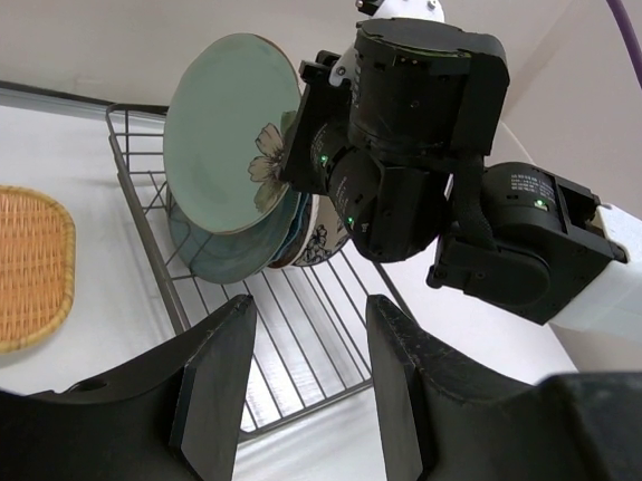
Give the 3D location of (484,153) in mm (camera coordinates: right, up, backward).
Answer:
(78, 42, -209)

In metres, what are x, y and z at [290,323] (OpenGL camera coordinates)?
(-0.038, -0.105, -0.553)

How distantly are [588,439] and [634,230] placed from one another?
0.843 ft

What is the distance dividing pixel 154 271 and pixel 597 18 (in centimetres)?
88.7

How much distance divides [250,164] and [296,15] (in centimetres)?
34.0

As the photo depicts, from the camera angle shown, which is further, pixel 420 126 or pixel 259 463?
pixel 259 463

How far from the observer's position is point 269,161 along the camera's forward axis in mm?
420

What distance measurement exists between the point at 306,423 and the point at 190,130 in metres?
0.347

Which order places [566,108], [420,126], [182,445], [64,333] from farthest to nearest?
1. [566,108]
2. [64,333]
3. [420,126]
4. [182,445]

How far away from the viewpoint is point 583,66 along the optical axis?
2.714 feet

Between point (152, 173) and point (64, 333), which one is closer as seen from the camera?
point (64, 333)

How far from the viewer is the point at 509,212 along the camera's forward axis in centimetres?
21.7

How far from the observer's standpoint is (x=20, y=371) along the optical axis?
0.390 metres

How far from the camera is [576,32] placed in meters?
0.839

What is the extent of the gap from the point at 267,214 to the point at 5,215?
0.940 feet

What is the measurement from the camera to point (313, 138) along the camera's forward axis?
0.969 ft

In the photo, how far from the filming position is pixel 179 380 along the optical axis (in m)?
0.077

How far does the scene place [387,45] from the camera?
0.183 meters

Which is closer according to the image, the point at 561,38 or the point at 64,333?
the point at 64,333

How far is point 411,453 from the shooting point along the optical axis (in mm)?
73

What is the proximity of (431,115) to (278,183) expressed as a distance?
0.753ft

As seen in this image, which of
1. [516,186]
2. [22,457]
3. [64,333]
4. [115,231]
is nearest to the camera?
[22,457]

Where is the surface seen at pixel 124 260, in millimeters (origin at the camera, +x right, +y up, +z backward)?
(-228, -24, -506)
